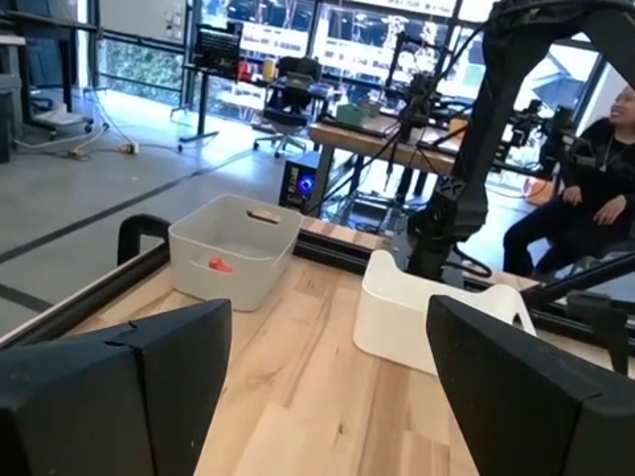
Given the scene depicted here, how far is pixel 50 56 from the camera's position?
411.3cm

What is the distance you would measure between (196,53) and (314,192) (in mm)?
2959

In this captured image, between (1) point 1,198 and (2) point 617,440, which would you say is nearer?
(2) point 617,440

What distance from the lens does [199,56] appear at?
4.306 m

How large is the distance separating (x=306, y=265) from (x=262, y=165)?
377.8cm

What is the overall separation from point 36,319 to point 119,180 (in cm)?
313.2

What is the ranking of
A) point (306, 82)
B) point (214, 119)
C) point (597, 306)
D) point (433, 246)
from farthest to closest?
point (214, 119) > point (306, 82) > point (433, 246) > point (597, 306)

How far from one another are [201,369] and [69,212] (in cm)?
294.3

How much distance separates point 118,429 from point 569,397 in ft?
0.200

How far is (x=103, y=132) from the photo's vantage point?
413.6 cm

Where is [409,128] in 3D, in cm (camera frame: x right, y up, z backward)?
(41.7, 50.1, -200.3)

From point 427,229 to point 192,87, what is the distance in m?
4.806

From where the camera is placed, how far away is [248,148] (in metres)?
4.838

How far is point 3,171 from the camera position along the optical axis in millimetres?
2946

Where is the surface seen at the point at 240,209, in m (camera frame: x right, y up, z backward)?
(-0.130, 0.047, -0.709)

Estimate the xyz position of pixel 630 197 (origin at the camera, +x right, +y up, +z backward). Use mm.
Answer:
(1459, 188, -2087)

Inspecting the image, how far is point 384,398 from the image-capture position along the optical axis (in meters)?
0.464

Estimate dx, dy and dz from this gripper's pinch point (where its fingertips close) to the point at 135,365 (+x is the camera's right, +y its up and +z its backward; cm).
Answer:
(-3.0, 0.1, 4.8)

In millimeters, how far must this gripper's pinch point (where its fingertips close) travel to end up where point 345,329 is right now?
471

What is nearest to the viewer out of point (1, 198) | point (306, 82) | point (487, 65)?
point (487, 65)

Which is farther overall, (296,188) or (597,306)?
(296,188)

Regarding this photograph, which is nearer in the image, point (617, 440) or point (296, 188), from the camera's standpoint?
point (617, 440)

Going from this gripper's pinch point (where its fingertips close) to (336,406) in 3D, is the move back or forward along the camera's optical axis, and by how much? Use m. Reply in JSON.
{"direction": "forward", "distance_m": 0.329}

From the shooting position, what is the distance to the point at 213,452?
0.359 m

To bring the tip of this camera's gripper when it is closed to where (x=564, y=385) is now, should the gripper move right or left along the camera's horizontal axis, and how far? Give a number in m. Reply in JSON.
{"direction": "right", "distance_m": 0.033}

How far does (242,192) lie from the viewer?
354.8 cm

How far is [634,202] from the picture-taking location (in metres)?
2.097
